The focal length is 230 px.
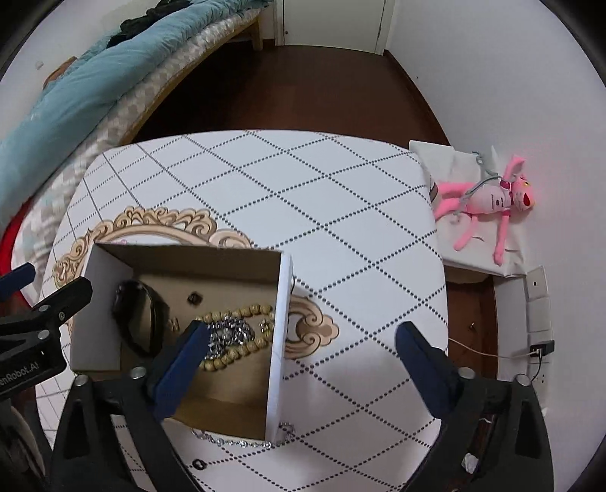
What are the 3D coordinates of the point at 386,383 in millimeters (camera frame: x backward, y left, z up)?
(-177, -75, -113)

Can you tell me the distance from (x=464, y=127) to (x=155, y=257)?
3.557ft

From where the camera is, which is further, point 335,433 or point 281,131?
point 281,131

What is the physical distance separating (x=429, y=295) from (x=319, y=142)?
0.733ft

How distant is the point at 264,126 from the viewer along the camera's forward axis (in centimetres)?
92.0

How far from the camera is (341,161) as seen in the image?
26.4 centimetres

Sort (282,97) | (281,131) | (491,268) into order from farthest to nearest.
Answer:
1. (282,97)
2. (491,268)
3. (281,131)

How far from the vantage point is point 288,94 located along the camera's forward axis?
1027mm

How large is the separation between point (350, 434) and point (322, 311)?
0.119 meters

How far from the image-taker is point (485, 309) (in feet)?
1.955

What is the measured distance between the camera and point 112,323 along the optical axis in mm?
166

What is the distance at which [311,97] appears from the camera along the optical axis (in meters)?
1.018

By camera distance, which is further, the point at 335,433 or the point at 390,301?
the point at 390,301

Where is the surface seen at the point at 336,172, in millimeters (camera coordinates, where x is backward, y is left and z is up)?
(-257, -40, 99)

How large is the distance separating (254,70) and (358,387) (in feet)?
5.612

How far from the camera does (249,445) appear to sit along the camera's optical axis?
15.4 centimetres

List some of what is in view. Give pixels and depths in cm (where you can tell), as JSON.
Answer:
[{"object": "silver chain", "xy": [242, 441]}, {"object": "wooden bead bracelet", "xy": [251, 347]}, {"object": "black watch band", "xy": [138, 318]}, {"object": "open cardboard box", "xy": [278, 341], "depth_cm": 12.4}, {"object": "pink plush toy", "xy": [489, 201], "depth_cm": 47.8}]

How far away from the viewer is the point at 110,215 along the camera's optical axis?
0.234 m
